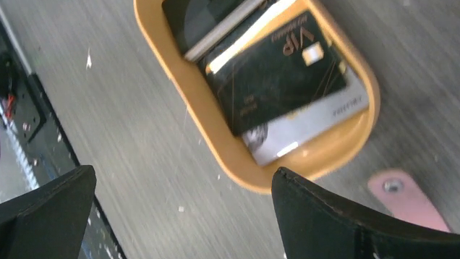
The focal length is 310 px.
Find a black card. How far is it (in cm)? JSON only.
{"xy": [283, 73], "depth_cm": 20.4}
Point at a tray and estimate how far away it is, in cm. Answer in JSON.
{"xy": [324, 154], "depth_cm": 19.6}
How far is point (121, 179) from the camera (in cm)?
34.7
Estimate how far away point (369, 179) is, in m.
0.196
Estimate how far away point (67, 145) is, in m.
0.404
